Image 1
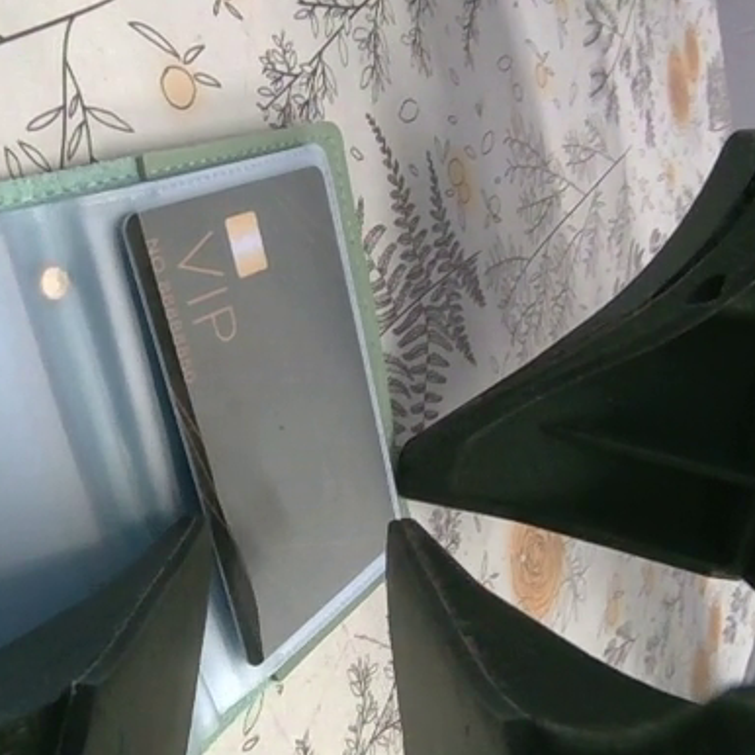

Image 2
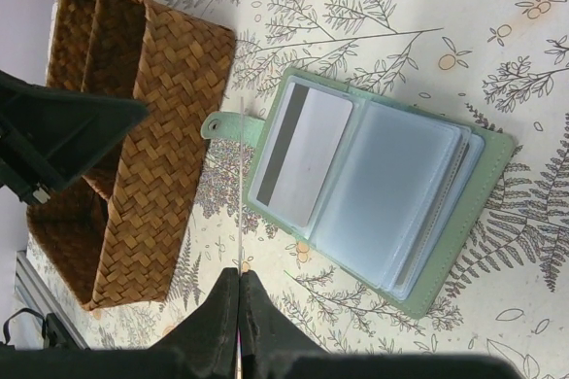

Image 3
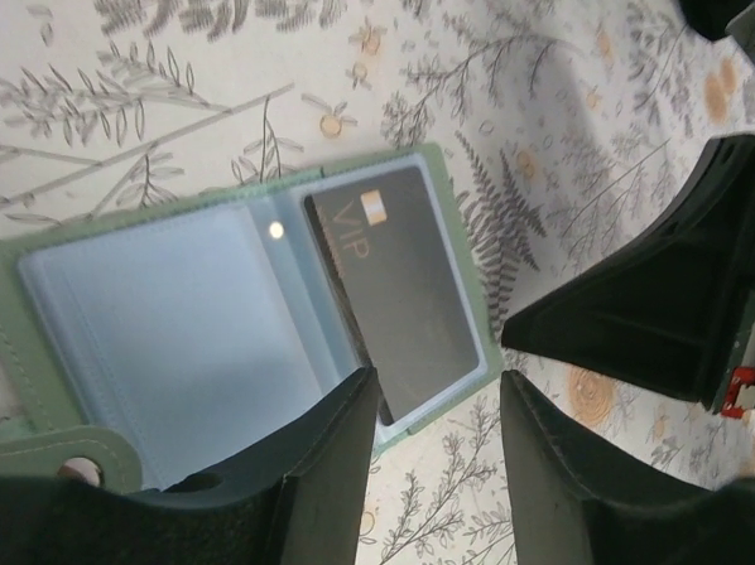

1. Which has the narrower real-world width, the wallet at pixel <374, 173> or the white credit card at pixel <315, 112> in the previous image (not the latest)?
white credit card
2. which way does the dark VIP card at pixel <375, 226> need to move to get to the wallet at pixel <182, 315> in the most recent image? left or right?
left
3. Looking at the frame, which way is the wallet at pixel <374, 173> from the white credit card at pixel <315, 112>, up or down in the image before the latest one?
down
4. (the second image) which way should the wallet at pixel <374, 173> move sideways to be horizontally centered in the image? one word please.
left
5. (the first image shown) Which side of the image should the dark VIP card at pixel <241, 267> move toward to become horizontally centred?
right
